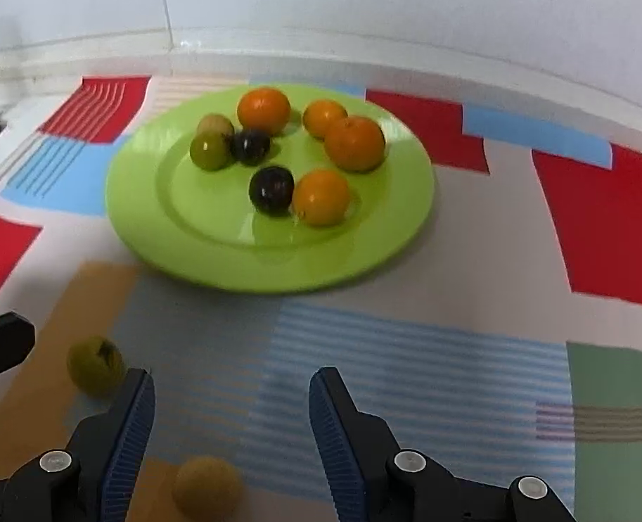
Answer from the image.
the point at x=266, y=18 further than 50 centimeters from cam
No.
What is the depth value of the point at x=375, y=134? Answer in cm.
About 27.8 centimeters from the camera.
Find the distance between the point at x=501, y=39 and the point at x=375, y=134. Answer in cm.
About 16.5 centimeters.
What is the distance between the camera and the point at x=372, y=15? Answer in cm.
I'd estimate 32.2 centimeters.
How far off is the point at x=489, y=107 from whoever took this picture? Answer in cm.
I'd estimate 34.7 centimeters.
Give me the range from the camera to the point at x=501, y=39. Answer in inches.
About 12.4 inches.
